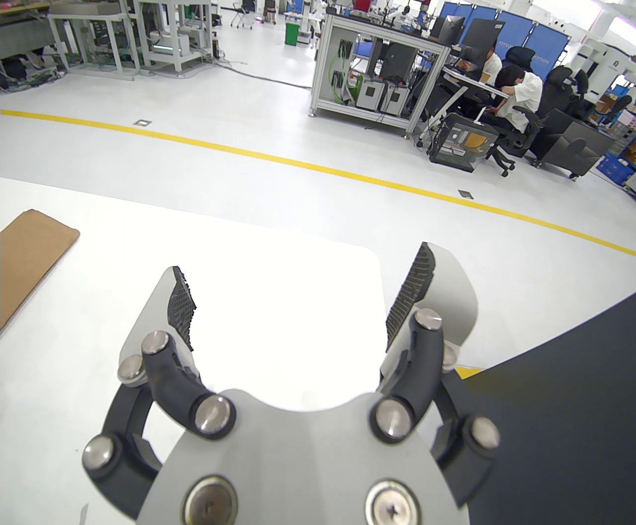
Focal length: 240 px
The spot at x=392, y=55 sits 8.4 ft from the camera.
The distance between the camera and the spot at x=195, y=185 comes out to 5.1 ft.
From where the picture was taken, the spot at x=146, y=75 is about 9.3 ft away.
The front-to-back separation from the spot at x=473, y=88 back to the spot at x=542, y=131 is 1.8 ft.
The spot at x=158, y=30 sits 9.4 ft from the camera.
